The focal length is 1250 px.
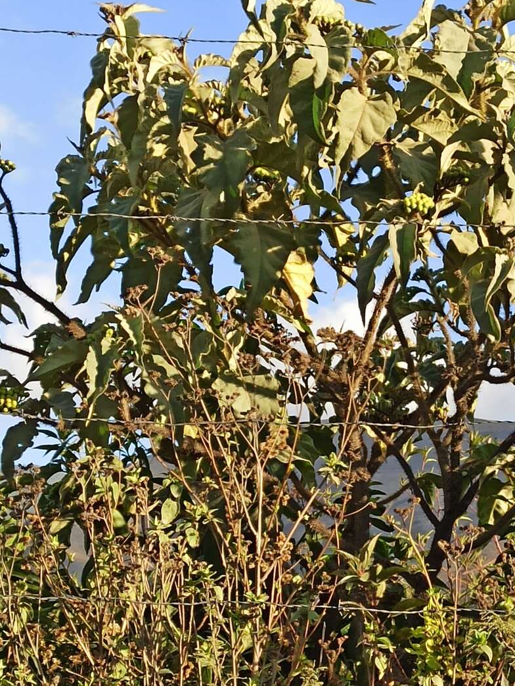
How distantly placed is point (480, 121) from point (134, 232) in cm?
99

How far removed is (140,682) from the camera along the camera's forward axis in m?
3.19

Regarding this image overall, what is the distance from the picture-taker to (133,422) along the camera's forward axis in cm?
310

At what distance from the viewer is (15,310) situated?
3.79 metres

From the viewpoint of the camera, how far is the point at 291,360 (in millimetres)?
3420

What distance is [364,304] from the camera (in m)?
3.34

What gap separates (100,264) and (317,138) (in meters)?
0.76

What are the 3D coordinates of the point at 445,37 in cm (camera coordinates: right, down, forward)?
(49, -79, 330)

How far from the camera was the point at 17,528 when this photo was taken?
344 centimetres

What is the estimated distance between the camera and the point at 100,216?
3.44 metres

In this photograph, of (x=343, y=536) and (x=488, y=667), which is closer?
(x=488, y=667)

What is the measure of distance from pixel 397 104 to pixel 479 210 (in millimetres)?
364

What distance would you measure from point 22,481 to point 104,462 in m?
0.25

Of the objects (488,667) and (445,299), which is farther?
(445,299)

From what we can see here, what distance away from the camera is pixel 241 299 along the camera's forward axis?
3677 mm

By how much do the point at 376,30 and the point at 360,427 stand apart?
1084 millimetres

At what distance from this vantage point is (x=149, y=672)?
3.11 metres

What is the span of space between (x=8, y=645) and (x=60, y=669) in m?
0.16

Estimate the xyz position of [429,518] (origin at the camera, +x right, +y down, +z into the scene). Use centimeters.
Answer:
(50, 51, 363)

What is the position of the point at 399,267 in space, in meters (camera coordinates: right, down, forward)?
(0.36, -0.19, 3.17)
